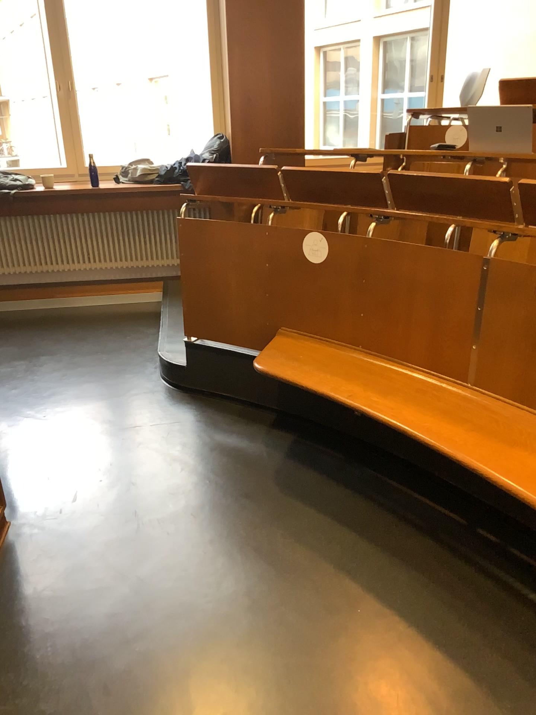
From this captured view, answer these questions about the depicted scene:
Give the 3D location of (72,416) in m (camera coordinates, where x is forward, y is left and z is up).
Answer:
(3.17, 1.03, -0.35)

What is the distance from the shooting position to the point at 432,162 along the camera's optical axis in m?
3.19

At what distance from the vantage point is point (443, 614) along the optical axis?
6.12 ft

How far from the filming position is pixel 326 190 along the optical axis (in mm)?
2682

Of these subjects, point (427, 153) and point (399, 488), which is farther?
point (427, 153)

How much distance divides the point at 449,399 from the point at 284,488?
2.61ft

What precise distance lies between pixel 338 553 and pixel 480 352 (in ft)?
2.94

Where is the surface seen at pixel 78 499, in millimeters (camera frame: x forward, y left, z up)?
(2484, 789, -628)

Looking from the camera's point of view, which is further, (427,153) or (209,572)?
(427,153)

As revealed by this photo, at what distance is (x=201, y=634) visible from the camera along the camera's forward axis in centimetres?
182

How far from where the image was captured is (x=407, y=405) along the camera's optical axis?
216 centimetres

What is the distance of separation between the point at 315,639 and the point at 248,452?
1.10m

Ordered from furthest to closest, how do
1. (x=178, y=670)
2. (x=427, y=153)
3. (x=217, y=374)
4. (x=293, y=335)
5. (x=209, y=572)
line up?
1. (x=427, y=153)
2. (x=217, y=374)
3. (x=293, y=335)
4. (x=209, y=572)
5. (x=178, y=670)

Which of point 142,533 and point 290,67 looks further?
point 290,67

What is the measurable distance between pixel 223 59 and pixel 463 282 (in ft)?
10.6

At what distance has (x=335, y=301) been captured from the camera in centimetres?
267

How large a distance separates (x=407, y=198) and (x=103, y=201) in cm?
309

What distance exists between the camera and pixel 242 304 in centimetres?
302

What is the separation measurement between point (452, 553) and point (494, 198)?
4.21 ft

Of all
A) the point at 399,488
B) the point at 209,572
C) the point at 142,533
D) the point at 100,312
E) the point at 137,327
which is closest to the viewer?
the point at 209,572

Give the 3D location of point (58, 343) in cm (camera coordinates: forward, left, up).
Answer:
(418, 146, 4)

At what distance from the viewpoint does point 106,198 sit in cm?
478

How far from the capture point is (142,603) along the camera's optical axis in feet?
6.37
